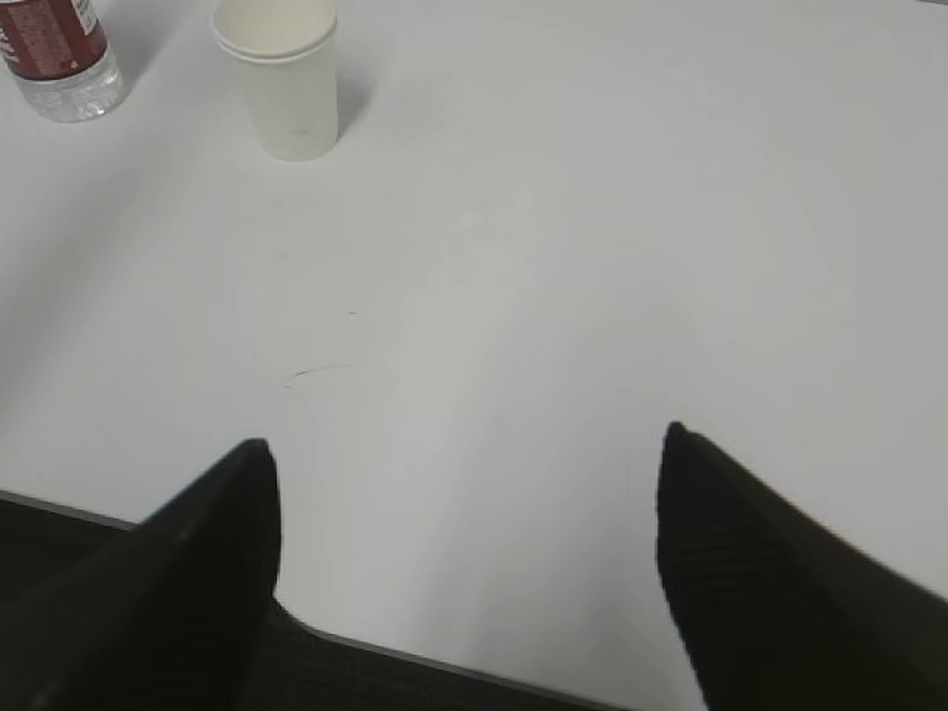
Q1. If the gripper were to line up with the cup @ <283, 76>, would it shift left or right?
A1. Left.

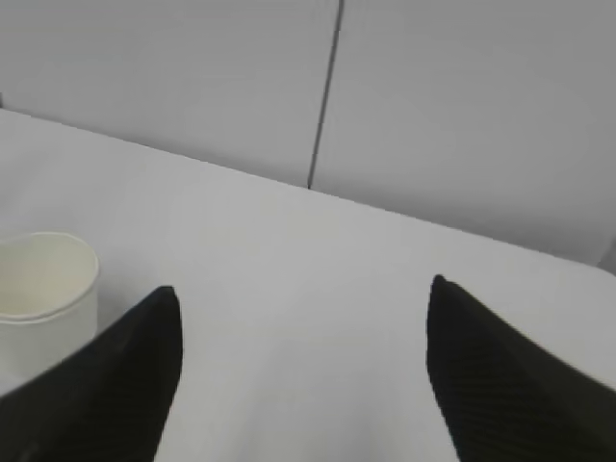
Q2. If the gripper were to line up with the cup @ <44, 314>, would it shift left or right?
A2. Left.

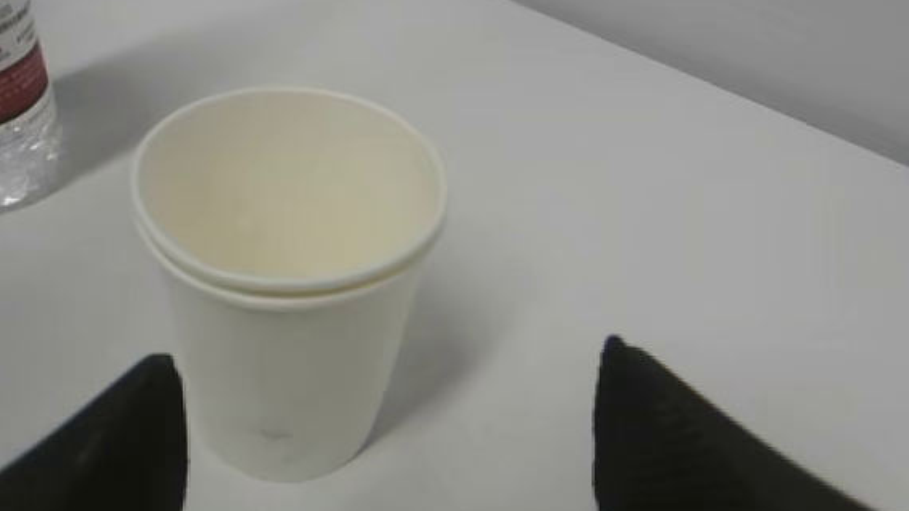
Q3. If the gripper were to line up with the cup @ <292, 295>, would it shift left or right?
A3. Left.

